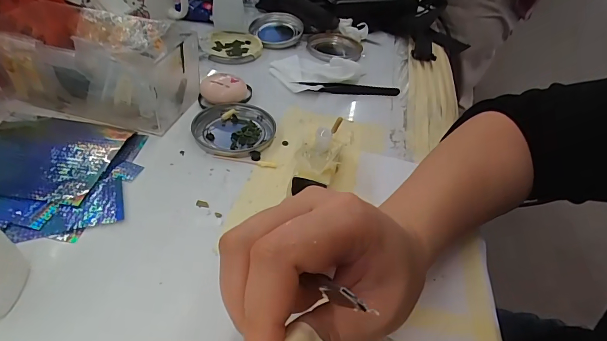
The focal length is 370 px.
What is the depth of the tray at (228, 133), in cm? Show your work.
Edges: (190, 129), (276, 129)
Physical size ≈ 8.5 cm
Size in the image = 276 − 190 = 86 px
Depth = focal length × physical size ÷ size in the image = 370 × 8.5 ÷ 86 = 36.6 cm
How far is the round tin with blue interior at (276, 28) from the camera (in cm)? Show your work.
Edges: (248, 30), (303, 30)
Physical size ≈ 8.0 cm
Size in the image = 303 − 248 = 55 px
Depth = focal length × physical size ÷ size in the image = 370 × 8.0 ÷ 55 = 53.8 cm
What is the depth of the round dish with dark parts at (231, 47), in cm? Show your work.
Edges: (199, 46), (262, 46)
Physical size ≈ 8.4 cm
Size in the image = 262 − 199 = 63 px
Depth = focal length × physical size ÷ size in the image = 370 × 8.4 ÷ 63 = 49.3 cm
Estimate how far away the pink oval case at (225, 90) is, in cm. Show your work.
Edges: (200, 94), (250, 87)
Physical size ≈ 5.5 cm
Size in the image = √((250 − 200)² + (94 − 87)²) = 50 px
Depth = focal length × physical size ÷ size in the image = 370 × 5.5 ÷ 50 = 40.7 cm
